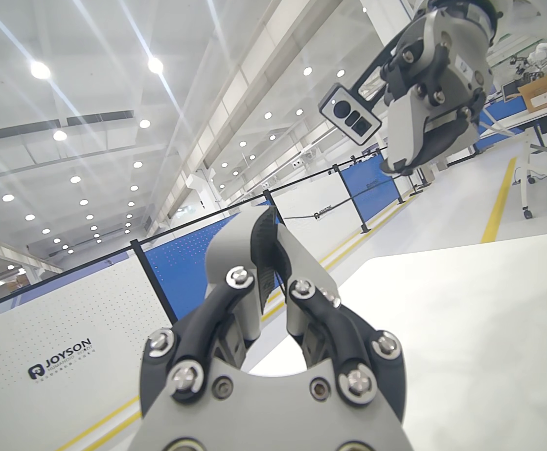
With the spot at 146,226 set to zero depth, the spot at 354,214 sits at -4.04 m.
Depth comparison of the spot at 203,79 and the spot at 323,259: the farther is the spot at 203,79.
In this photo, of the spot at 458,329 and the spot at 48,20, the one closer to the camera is the spot at 458,329.
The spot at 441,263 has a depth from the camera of 0.54 m.
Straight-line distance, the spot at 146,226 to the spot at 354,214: 6.87 m.
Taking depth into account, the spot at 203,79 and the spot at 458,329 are 5.89 m apart.
